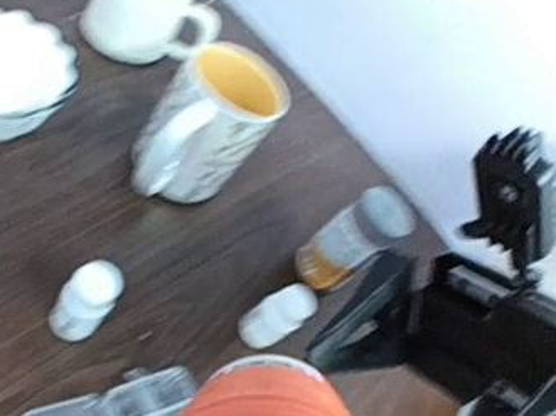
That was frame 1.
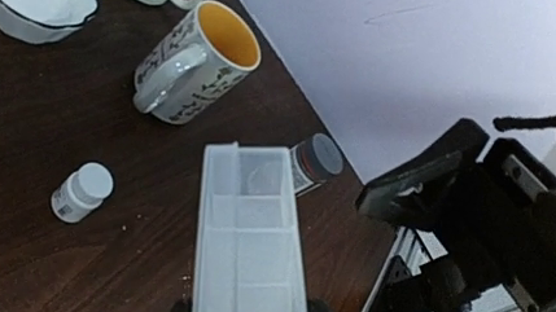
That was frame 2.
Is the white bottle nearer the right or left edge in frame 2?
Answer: left
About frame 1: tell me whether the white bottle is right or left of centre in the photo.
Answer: left
